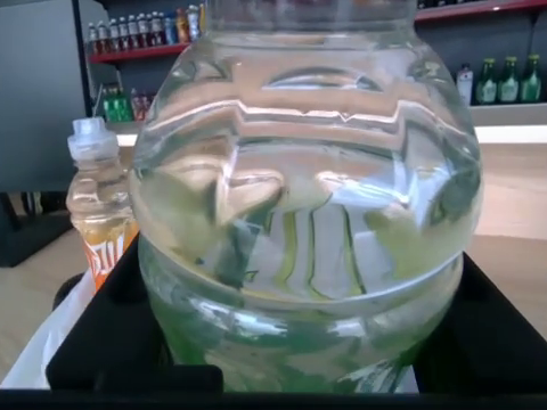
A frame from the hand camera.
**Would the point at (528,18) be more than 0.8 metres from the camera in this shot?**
yes

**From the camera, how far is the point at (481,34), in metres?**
1.739 metres

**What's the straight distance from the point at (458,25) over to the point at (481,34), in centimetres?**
11.0 centimetres

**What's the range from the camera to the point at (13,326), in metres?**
0.435 metres

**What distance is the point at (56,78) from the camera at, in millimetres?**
556 millimetres

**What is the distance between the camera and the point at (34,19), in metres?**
0.553 metres

